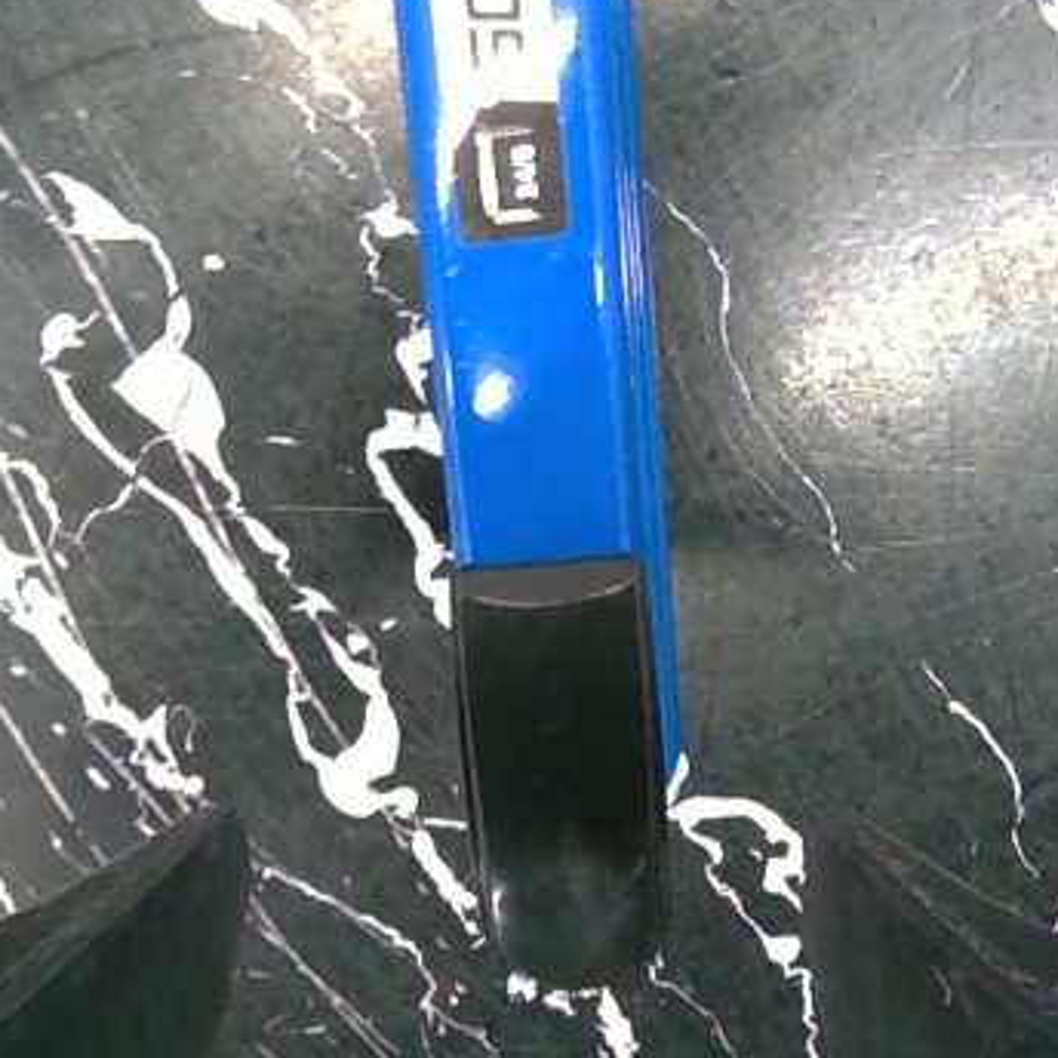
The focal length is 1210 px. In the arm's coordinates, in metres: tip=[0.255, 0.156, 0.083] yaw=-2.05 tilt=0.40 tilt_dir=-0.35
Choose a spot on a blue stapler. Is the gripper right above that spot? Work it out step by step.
Blue stapler: pixel (515, 23)
Going straight down, the gripper lands at: (526, 795)
Error right in the image ≈ -0.003 m
Error up in the image ≈ 0.091 m
Image right, in the arm's axes = (cos(yaw), sin(yaw)) = (cos(-2.05), sin(-2.05)) = (-0.461, -0.887)
Image up, in the arm's axes = (-sin(yaw), cos(yaw)) = (0.887, -0.461)
Move = error right × image right + error up × image up = -0.003 × (-0.461, -0.887) + 0.091 × (0.887, -0.461) = (0.082, -0.039) m
New position = tip + move = (0.255, 0.156) + (0.082, -0.039) = (0.337, 0.117) m
Length of the move = √(0.082² + (-0.039)²) = 0.091 m
Lined up (within 0.02 m)? 0.091 ≥ 0.02, so no
